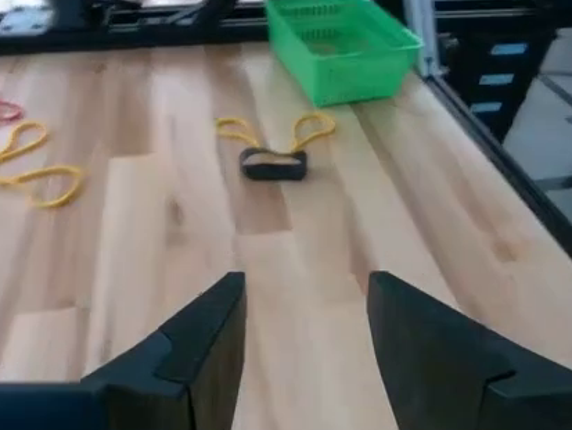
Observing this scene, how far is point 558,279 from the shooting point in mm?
297

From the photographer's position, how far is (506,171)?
0.374 m

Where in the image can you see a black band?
[276,165]

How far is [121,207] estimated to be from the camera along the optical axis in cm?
32.4

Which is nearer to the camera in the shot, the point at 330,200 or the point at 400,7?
the point at 330,200

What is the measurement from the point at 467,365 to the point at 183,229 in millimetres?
266

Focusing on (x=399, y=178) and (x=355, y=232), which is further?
(x=399, y=178)

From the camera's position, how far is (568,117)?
2038 millimetres

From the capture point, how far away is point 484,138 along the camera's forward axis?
40.9 centimetres

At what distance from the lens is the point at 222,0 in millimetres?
490

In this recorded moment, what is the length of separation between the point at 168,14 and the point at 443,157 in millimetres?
366

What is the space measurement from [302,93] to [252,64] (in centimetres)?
8.0

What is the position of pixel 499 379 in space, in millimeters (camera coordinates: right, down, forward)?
(28, 22, 60)

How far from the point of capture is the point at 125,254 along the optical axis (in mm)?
293

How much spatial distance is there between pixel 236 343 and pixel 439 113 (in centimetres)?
40.2

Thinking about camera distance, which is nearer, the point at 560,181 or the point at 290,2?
the point at 290,2

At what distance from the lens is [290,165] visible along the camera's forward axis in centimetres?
34.8

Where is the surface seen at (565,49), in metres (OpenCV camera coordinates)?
(1.566, -0.927, 2.544)
